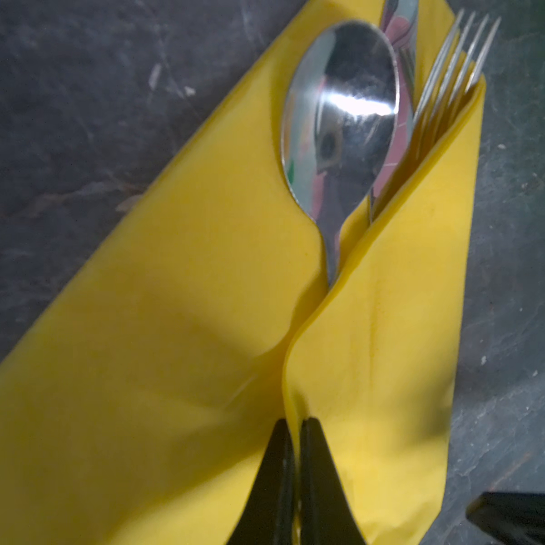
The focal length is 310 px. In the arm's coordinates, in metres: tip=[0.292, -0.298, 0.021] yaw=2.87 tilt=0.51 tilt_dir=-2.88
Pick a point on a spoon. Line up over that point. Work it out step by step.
Spoon: pixel (343, 93)
Spot straight below the gripper: (281, 423)
Offset right in the image ≈ 0.014 m
Offset up in the image ≈ 0.093 m
Image right, in the arm's axes = (cos(yaw), sin(yaw)) = (cos(2.87), sin(2.87)) = (-0.963, 0.268)
Image up, in the arm's axes = (-sin(yaw), cos(yaw)) = (-0.268, -0.963)
Move = offset right · image right + offset up · image up = 0.014 · (-0.963, 0.268) + 0.093 · (-0.268, -0.963) = (-0.038, -0.086) m
Target = tip + move = (0.292, -0.298) + (-0.038, -0.086) = (0.254, -0.384) m
Length of the move = √((-0.038)² + (-0.086)²) = 0.094 m
Lined up before moving (within 0.02 m)? 0.094 ≥ 0.02, so no
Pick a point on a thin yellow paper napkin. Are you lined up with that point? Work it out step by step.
Thin yellow paper napkin: pixel (107, 439)
Spot straight below the gripper: (281, 423)
Offset right in the image ≈ -0.048 m
Offset up in the image ≈ 0.013 m (measured parallel to the ground, though from here the point appears below the landing spot)
Image right, in the arm's axes = (cos(yaw), sin(yaw)) = (cos(2.87), sin(2.87)) = (-0.963, 0.268)
Image up, in the arm's axes = (-sin(yaw), cos(yaw)) = (-0.268, -0.963)
Move = offset right · image right + offset up · image up = -0.048 · (-0.963, 0.268) + 0.013 · (-0.268, -0.963) = (0.043, -0.025) m
Target = tip + move = (0.292, -0.298) + (0.043, -0.025) = (0.335, -0.323) m
Length of the move = √(0.043² + (-0.025)²) = 0.050 m
Lined up (within 0.02 m)? 0.050 ≥ 0.02, so no
